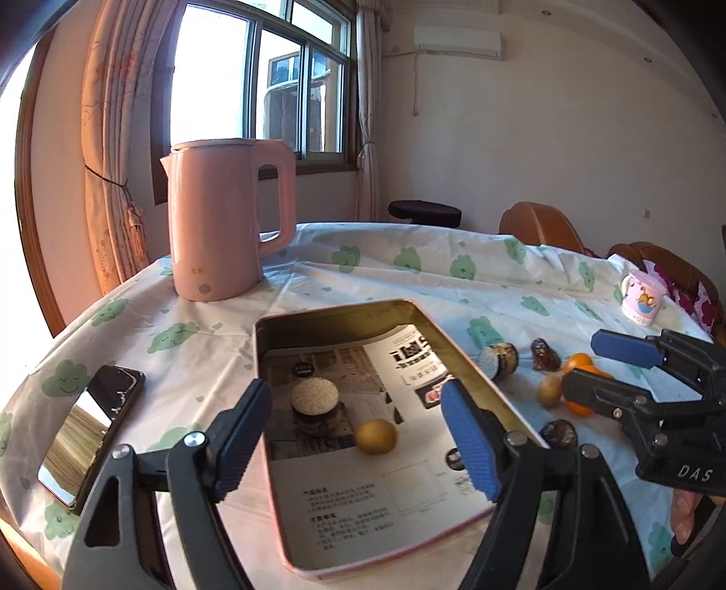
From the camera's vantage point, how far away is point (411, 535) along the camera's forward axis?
0.118 m

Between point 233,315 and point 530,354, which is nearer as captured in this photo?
point 530,354

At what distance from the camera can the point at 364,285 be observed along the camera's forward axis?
37.4 cm

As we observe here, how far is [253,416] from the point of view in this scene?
0.091 m

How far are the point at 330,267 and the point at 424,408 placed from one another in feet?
0.875

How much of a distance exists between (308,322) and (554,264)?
455 millimetres

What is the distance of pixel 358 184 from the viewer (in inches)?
88.06

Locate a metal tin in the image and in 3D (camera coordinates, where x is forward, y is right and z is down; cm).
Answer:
(290, 317), at (24.2, -5.7, 0.6)

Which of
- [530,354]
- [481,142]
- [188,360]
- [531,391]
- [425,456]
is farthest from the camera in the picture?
[481,142]

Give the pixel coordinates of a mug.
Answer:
[641, 301]

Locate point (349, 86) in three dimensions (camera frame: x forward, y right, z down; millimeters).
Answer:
(1767, -51, -1879)

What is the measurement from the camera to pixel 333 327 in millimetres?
260

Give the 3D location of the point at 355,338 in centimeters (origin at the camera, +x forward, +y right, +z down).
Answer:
(27.2, 0.0, 2.7)

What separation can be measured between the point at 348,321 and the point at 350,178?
2.201 m

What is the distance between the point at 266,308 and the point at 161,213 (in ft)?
2.863

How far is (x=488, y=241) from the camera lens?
0.440 m

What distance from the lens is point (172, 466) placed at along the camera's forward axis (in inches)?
2.19

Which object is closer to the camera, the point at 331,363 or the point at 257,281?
the point at 331,363

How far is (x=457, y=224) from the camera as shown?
2007mm

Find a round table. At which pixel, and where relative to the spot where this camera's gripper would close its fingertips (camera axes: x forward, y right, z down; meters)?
(453,282), offset (0.267, 0.149, -0.078)

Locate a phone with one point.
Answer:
[91, 430]

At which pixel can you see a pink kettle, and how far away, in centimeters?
(218,223), 30.8 centimeters
